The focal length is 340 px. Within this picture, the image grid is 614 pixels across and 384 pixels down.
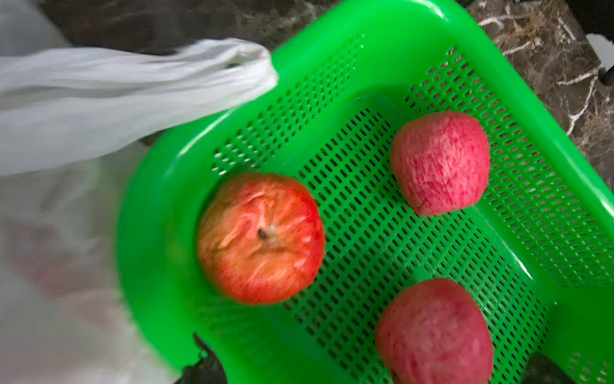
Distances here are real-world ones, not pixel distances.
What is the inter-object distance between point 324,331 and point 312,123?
15.1 centimetres

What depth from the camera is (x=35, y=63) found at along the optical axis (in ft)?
0.47

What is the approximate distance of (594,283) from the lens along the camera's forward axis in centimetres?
27.1

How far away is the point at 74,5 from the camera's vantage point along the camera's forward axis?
0.873 feet

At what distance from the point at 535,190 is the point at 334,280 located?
7.24 inches

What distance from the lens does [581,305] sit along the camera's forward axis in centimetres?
28.8

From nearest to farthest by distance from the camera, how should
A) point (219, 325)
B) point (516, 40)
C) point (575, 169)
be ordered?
point (219, 325) → point (575, 169) → point (516, 40)

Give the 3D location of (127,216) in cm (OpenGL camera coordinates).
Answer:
(-7.3, -0.9, -15.8)

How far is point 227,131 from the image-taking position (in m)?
0.18

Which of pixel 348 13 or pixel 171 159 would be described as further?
pixel 348 13

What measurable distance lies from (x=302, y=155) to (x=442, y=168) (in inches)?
4.38

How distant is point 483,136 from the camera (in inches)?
9.25

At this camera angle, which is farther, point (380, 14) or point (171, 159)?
point (380, 14)

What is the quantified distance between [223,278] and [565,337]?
0.32 m

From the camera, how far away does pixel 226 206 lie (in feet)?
0.66

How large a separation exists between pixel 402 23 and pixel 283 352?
22.6 centimetres

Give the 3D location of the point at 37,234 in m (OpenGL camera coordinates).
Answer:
(-0.101, -0.015, -0.152)

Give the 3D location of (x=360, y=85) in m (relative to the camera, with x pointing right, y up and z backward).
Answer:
(0.048, 0.088, -0.293)

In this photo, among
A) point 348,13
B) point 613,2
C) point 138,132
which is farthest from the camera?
point 613,2

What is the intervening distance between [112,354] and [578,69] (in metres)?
0.55

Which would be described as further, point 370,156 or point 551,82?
point 551,82

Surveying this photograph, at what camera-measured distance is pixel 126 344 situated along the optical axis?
0.15m

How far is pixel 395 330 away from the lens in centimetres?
21.8
